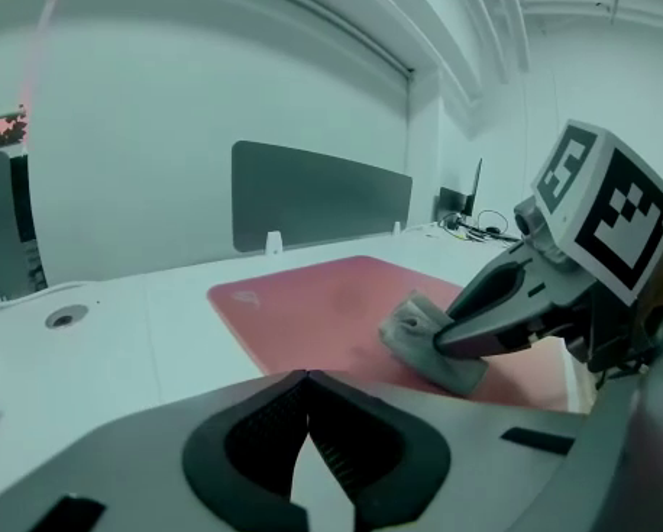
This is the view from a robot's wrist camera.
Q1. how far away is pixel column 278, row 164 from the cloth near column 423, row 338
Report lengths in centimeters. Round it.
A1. 44 cm

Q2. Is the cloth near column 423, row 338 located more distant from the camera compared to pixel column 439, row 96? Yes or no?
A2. No

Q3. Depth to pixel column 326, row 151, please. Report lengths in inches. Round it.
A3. 34 in

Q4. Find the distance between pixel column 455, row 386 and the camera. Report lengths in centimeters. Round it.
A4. 16 cm

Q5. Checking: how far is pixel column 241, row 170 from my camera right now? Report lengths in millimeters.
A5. 395 mm

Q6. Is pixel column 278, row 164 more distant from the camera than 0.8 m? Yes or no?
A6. No

